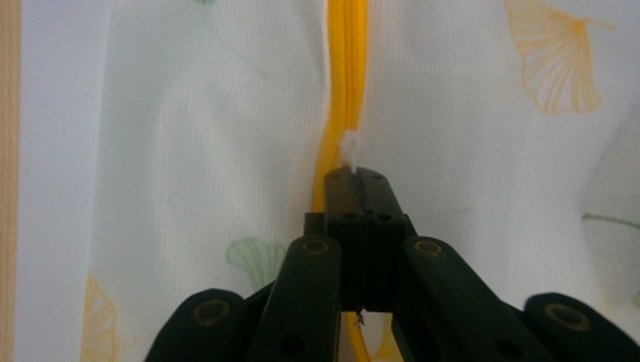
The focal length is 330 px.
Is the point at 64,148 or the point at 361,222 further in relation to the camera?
the point at 64,148

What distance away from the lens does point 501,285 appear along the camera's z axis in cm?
15.4

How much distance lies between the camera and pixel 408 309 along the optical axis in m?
0.072

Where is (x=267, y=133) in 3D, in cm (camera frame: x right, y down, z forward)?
(-1.9, -1.7, 12.2)

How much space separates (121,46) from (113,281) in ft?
0.299

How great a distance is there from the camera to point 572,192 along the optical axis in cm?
16.2

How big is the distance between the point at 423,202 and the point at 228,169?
89 millimetres

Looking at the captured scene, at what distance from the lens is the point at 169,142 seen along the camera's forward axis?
0.421ft

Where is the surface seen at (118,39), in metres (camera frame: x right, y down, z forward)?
(-0.078, -0.055, 0.127)

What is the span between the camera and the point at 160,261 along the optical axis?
122 millimetres

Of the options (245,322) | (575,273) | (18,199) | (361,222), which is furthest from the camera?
(575,273)

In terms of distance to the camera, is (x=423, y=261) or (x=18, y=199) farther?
(x=18, y=199)

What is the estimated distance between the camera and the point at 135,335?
0.123 meters

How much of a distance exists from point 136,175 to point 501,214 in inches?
6.34

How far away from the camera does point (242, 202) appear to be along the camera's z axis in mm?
118

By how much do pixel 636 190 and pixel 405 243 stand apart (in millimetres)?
164

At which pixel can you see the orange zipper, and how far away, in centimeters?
[347, 61], 12.4 centimeters

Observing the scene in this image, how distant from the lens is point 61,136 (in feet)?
0.395
